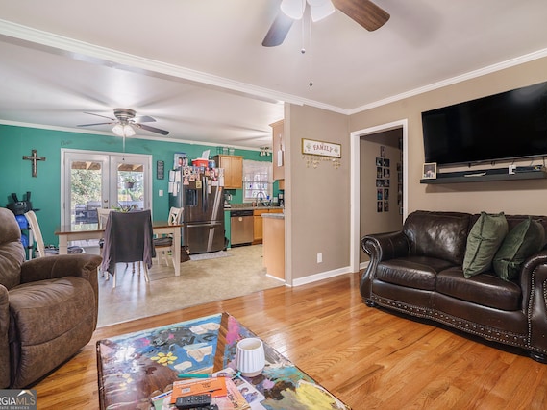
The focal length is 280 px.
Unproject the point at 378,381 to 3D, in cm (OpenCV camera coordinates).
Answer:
(64, 108, 171)

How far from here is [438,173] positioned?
3208mm

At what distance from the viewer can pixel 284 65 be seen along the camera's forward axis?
277 centimetres

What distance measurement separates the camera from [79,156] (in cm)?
548

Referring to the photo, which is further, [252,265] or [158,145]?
[158,145]

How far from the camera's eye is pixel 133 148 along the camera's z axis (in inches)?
236

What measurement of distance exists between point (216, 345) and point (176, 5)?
2.14 metres

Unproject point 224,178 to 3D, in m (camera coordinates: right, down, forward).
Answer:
(-1.14, -0.63, 6.64)

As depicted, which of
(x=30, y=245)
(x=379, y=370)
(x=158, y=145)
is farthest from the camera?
(x=158, y=145)

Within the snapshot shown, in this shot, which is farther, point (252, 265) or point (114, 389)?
point (252, 265)

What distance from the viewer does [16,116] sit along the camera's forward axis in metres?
4.66

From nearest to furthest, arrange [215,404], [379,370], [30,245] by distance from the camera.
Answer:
[215,404]
[379,370]
[30,245]

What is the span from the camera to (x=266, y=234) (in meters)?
4.18

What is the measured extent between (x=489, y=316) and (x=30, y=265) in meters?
3.48

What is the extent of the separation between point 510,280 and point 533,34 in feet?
6.50

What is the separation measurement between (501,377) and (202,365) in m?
1.84

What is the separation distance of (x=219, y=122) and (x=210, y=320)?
403 centimetres

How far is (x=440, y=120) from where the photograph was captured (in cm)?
308

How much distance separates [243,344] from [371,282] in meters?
1.96

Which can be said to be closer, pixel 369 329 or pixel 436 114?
pixel 369 329

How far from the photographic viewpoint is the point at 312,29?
2162mm

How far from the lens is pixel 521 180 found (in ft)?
8.67

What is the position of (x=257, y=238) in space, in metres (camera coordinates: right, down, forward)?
(-0.39, 0.83, 6.97)
